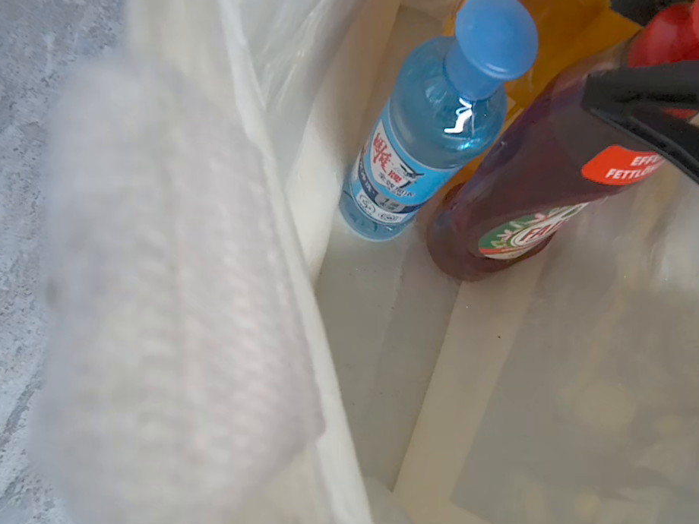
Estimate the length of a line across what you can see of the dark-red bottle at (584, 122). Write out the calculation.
Real size ≈ 4.4 cm
Edge pixels: (554, 78), (628, 185)
Size in the image = √((628 - 554)² + (185 - 78)²) = 130 px
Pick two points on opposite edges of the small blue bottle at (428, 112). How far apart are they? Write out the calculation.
Real size ≈ 4.7 cm
Edge pixels: (391, 93), (490, 144)
Size in the image = √((490 - 391)² + (144 - 93)²) = 111 px
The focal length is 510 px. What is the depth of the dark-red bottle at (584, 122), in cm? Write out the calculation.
Distance = focal length × real size / size in the image = 510 × 4.4 / 130 = 17.3 cm
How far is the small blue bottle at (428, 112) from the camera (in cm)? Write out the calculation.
Distance = focal length × real size / size in the image = 510 × 4.7 / 111 = 21.6 cm
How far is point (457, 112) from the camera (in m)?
0.200
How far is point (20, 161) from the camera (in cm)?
27.5
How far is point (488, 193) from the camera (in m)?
0.237
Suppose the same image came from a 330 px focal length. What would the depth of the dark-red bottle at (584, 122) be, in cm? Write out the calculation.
Distance = focal length × real size / size in the image = 330 × 4.4 / 130 = 11.2 cm
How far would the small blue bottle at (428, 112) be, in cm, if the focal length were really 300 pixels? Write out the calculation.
Distance = focal length × real size / size in the image = 300 × 4.7 / 111 = 12.7 cm
